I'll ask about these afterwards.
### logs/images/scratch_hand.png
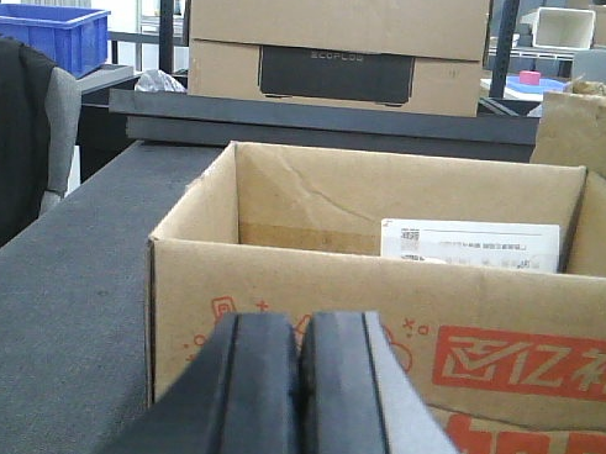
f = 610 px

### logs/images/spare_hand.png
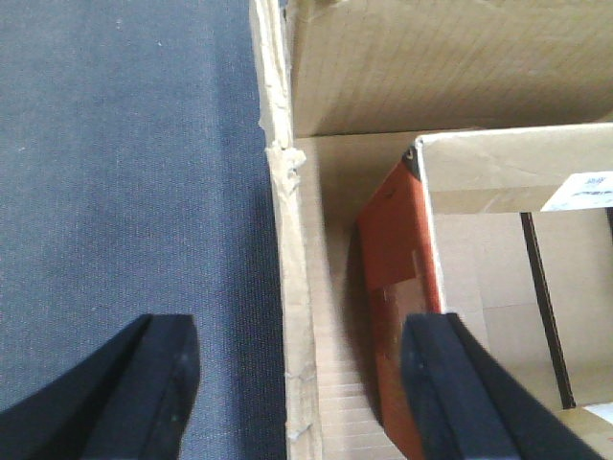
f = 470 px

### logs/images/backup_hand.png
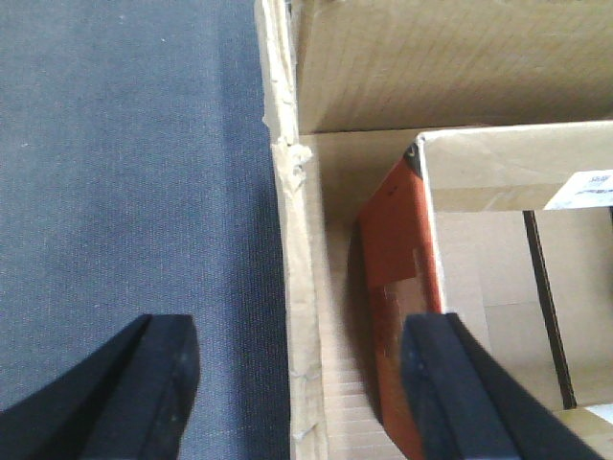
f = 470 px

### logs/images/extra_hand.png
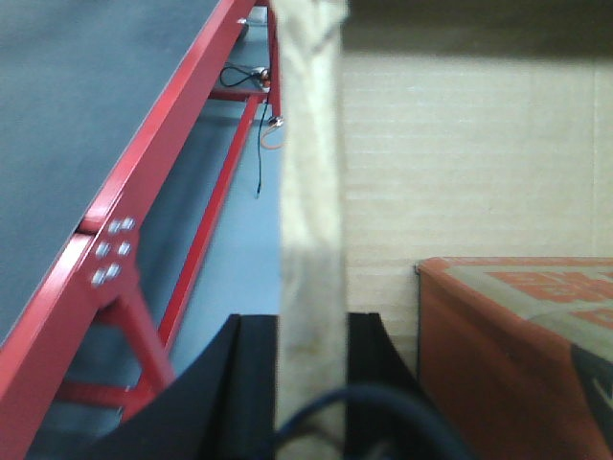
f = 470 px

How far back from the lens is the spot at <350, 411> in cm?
about 7.9 centimetres
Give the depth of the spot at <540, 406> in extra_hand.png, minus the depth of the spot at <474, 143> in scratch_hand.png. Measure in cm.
-79.4 centimetres
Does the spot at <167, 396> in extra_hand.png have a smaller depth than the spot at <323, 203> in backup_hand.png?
yes
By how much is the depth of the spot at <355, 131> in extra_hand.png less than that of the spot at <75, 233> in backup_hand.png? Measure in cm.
7.5 centimetres
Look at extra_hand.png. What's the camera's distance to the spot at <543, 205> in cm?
about 25.9 centimetres
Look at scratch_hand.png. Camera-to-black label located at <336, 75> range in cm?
about 97.4 centimetres
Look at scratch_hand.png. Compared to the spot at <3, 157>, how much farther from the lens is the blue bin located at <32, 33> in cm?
about 43.1 centimetres
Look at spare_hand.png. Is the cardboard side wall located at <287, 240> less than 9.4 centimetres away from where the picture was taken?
no
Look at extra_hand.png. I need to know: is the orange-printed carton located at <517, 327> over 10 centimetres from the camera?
yes
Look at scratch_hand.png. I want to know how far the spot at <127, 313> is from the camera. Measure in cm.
about 47.5 centimetres
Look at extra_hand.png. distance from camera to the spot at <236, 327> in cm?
about 10.1 centimetres
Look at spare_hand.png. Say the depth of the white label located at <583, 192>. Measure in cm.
about 26.4 centimetres
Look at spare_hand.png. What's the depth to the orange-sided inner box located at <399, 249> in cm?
about 21.5 centimetres
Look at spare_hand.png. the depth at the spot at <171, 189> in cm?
about 34.3 centimetres
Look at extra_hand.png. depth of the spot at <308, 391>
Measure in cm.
about 7.6 centimetres
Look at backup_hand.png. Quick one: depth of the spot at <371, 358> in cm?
about 30.6 centimetres
